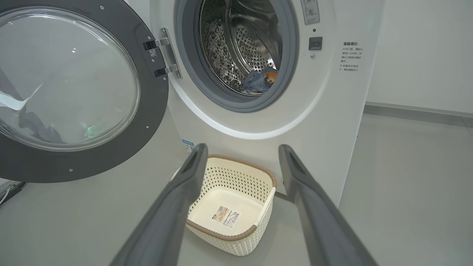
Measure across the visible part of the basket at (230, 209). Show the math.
Physical span ≈ 23.3 cm
Endpoints: (216, 247), (249, 162)
Apparent span = √((249 - 216)² + (247 - 162)²) = 91 px
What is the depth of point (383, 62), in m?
0.742
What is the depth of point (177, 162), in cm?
79.8
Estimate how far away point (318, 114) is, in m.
0.358
